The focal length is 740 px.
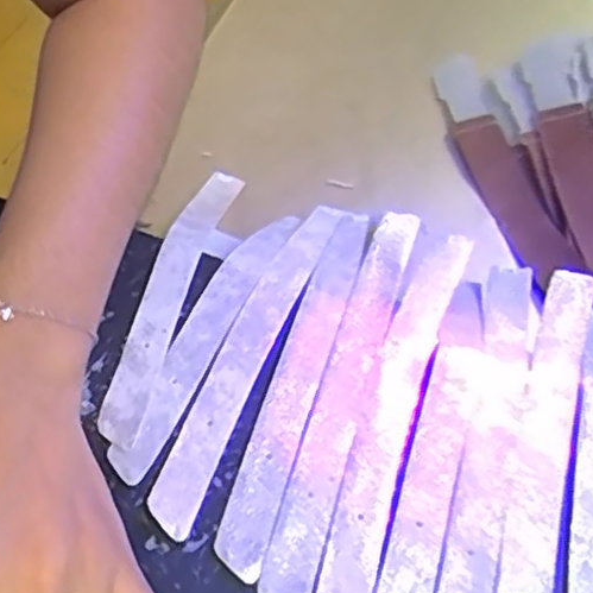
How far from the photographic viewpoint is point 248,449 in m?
0.297

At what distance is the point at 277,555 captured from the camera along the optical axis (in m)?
0.279

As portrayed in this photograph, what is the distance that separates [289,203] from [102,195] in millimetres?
157

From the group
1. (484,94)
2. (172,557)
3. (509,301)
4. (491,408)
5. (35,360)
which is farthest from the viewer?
(484,94)

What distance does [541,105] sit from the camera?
0.446m

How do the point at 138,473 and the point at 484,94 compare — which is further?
the point at 484,94

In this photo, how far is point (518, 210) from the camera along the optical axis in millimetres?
428

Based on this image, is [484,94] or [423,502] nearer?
[423,502]

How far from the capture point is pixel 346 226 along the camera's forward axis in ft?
1.248

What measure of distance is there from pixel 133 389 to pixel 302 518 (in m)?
0.083

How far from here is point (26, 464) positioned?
0.223m

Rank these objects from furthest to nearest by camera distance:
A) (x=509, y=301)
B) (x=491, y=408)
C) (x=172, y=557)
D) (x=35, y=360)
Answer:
(x=509, y=301)
(x=491, y=408)
(x=172, y=557)
(x=35, y=360)

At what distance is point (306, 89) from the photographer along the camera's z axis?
1.577 ft

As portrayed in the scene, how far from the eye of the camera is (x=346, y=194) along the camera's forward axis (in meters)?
0.430

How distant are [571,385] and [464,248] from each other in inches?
3.03

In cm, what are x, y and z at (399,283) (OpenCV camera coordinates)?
(4.5, -0.7, 35.0)

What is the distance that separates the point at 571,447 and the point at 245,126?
0.254m

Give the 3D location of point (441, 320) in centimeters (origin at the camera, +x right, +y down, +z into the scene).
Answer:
(6.2, 0.9, 34.5)

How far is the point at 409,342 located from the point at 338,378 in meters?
0.036

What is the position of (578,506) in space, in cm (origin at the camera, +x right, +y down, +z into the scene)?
(10.1, 7.6, 30.4)

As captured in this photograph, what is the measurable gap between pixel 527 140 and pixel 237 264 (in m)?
0.199

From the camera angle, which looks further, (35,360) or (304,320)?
(304,320)

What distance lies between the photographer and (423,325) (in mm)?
337
